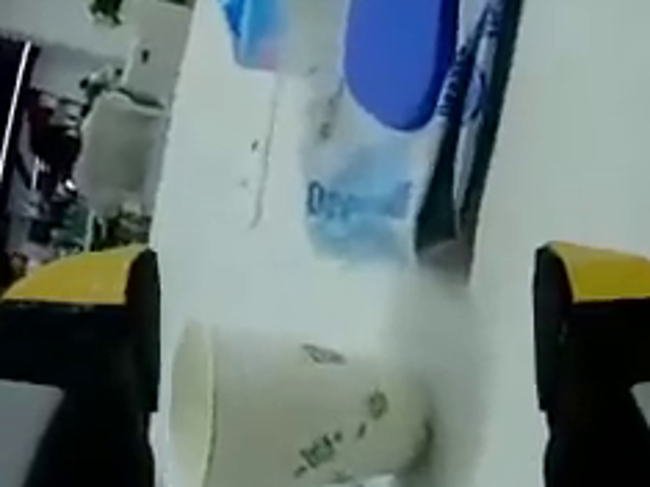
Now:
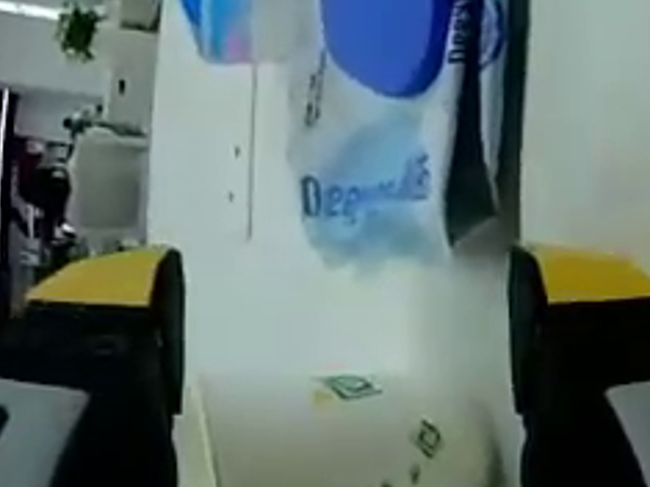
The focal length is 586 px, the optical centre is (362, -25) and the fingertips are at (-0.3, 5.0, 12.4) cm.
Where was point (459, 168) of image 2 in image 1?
[432, 199]
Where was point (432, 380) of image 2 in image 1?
[391, 358]
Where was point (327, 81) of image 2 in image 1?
[341, 106]
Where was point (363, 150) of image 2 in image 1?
[363, 167]
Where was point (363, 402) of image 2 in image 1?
[332, 368]
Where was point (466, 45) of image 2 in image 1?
[453, 103]
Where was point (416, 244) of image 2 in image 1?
[393, 252]
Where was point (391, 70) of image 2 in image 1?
[393, 107]
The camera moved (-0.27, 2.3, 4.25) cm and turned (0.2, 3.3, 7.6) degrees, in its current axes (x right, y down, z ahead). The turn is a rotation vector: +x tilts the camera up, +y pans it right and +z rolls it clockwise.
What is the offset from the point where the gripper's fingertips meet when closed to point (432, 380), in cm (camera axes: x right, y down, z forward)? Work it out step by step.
In image 1: (391, 358)
Lens distortion: too large to triangulate
Depth ~ 16.6 cm
Right of the camera ~ 2.4 cm
Down from the camera ~ 14.0 cm
From the fingertips = (right, down, depth) - fingertips = (2.4, 14.0, 16.6) - (-0.3, 5.0, 12.4) = (2.7, 9.0, 4.2) cm
Between the fingers? no
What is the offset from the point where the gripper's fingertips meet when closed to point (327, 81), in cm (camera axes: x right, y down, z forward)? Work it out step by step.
In image 1: (341, 106)
Lens distortion: small
Corrected for the turn = (341, 106) rotated by (-0.2, -3.3, -7.6) degrees = (325, 112)
Disparity in y = 112 - 81 = 31 px
Pixels from centre = 112 - (-25) = 137 px
Depth = (focal length * move down - pixels from centre * move ahead) / disparity = (586 * 2.3 - 137 * 4.25) / 31 = (1347.8 - 582.25) / 31 = 765.55 / 31 = 24.7 cm
Right of the camera = (x - centre x) * depth / focal length = (327 - 362) * 24.7 / 586 = -1.5 cm
Down from the camera = (y - centre y) * depth / focal length = (81 - (-25)) * 24.7 / 586 = 4.5 cm
From the fingertips = (right, down, depth) - fingertips = (-1.5, 4.5, 24.7) - (-0.3, 5.0, 12.4) = (-1.2, -0.5, 12.3) cm
Between the fingers? no
